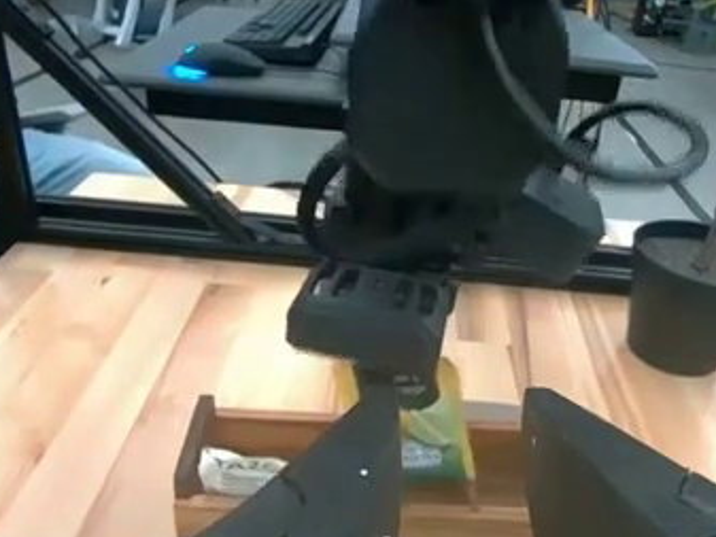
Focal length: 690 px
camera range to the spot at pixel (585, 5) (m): 1.299
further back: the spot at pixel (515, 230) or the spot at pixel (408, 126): spot at pixel (515, 230)
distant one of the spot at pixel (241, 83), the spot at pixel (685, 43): spot at pixel (685, 43)
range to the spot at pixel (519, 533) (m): 0.364
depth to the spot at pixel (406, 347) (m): 0.237
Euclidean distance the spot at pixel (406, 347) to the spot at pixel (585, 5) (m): 1.256
